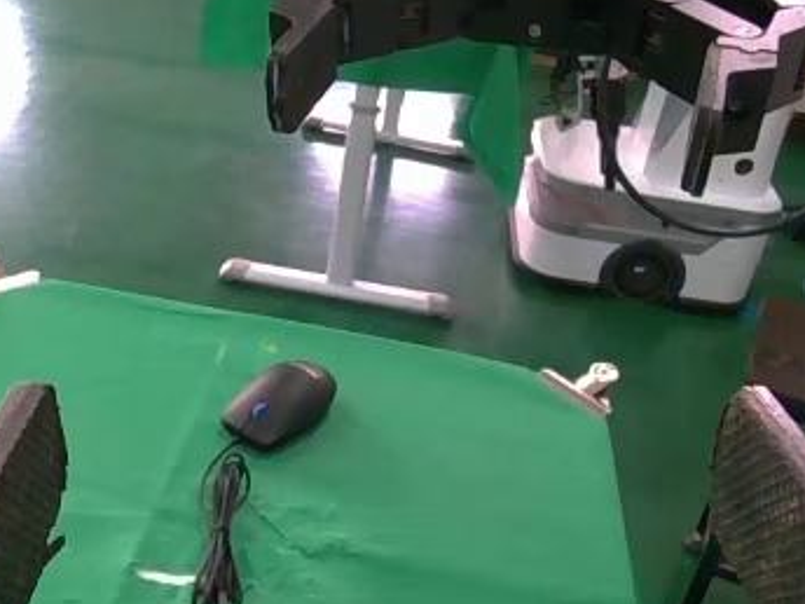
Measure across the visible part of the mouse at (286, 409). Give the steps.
True span ≈ 5.7 cm
Edges: (255, 378), (308, 431)
Span in the image = sqrt((308 - 255)^2 + (431 - 378)^2) = 75 px
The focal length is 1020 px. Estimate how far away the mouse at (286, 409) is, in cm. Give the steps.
Distance = focal length * true span / span in the image = 1020 * 5.7 / 75 = 77.5 cm
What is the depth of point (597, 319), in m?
2.199
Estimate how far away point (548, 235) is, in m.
2.215
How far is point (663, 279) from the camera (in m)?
2.220
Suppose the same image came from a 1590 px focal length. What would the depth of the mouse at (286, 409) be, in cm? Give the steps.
Distance = focal length * true span / span in the image = 1590 * 5.7 / 75 = 120.8 cm
